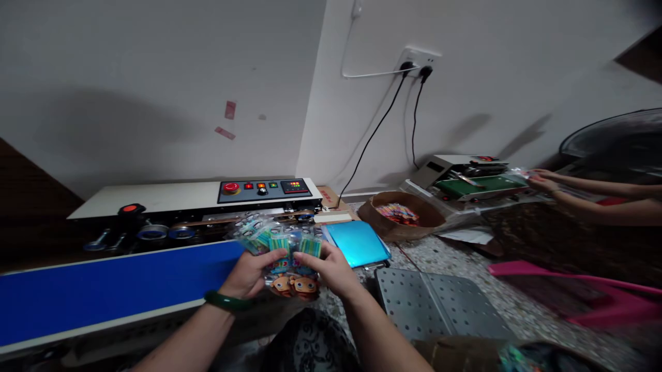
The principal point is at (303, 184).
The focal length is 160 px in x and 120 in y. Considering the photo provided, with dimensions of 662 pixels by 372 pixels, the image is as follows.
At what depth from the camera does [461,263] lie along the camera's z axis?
0.930 metres

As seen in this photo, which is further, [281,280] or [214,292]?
[281,280]

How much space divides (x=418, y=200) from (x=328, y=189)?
622 mm

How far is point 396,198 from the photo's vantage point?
1121 mm

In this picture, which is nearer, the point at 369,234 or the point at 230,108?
the point at 230,108

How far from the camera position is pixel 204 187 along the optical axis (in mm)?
448

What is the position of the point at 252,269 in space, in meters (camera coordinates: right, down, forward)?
(-0.076, 0.170, 0.245)

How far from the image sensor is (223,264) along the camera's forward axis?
35.0 centimetres

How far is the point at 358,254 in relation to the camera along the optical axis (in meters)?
0.418

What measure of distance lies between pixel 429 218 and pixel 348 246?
2.746 feet

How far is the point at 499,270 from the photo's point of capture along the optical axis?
85.6 cm

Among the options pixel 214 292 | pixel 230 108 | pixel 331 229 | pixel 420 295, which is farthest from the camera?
pixel 420 295

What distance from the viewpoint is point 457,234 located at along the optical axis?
3.438 ft

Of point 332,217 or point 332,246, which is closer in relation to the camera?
point 332,246

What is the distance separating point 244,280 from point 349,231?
13.00 inches

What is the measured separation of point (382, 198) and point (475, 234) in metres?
0.601

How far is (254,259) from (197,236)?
0.793ft

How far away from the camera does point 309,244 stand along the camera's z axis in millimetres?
272

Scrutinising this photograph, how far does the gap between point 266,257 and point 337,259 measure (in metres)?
0.113

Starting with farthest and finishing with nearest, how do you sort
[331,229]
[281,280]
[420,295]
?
[420,295], [331,229], [281,280]

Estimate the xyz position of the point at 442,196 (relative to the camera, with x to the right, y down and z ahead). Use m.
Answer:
(0.854, 0.095, 0.999)

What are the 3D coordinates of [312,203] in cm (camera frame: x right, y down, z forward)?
(2.9, 7.5, 50.0)

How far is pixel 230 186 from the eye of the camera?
0.434 metres
